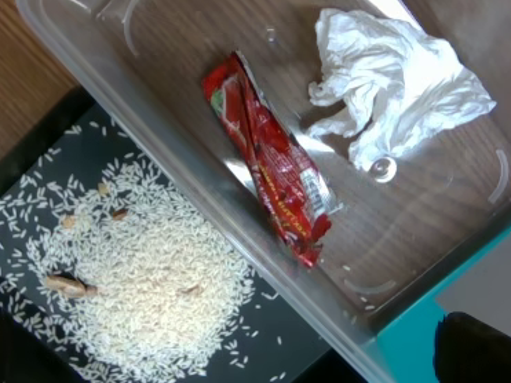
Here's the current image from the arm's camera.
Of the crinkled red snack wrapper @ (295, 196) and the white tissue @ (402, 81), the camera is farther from the crinkled red snack wrapper.
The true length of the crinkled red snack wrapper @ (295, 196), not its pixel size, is 5.2 inches.
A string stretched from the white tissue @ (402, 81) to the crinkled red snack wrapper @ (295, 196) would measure 3.7 inches.
